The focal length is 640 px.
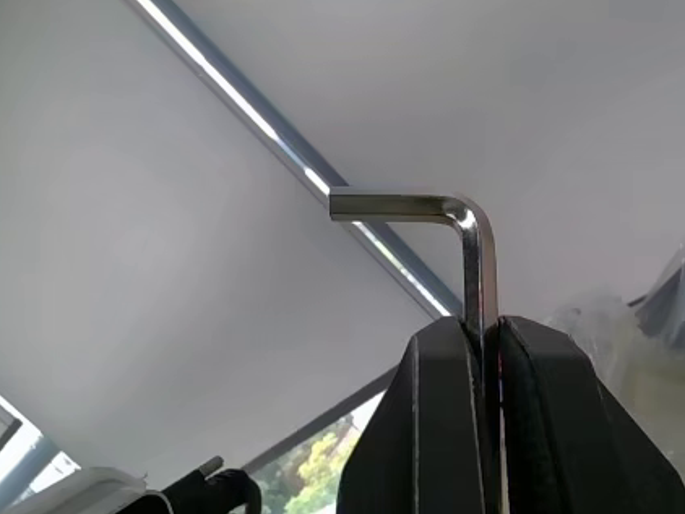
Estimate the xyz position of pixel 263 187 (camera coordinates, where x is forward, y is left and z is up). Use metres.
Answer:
(0.992, 0.116, 0.104)

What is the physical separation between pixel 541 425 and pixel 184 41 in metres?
0.959

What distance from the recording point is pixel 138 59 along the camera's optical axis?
976mm

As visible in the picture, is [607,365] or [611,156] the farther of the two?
[611,156]

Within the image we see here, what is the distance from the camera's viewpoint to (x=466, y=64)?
2.635 feet

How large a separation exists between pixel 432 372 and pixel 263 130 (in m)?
0.901

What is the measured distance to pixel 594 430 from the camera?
0.213 feet

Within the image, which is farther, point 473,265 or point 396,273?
point 396,273

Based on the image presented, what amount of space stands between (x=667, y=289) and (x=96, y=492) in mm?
515

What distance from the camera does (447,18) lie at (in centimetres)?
78.9

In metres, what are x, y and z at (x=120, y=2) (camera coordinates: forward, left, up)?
(0.952, 0.307, 0.355)

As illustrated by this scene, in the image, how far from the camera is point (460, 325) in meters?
0.092

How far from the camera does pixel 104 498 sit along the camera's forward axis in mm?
143

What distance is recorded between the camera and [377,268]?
38.86 inches

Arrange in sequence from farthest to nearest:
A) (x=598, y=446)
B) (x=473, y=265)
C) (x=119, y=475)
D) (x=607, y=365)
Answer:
(x=607, y=365) → (x=119, y=475) → (x=473, y=265) → (x=598, y=446)

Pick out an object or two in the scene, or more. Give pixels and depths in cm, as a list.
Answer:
- loose hex key (474, 263): 9.8 cm

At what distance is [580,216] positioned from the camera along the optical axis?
84.2 centimetres
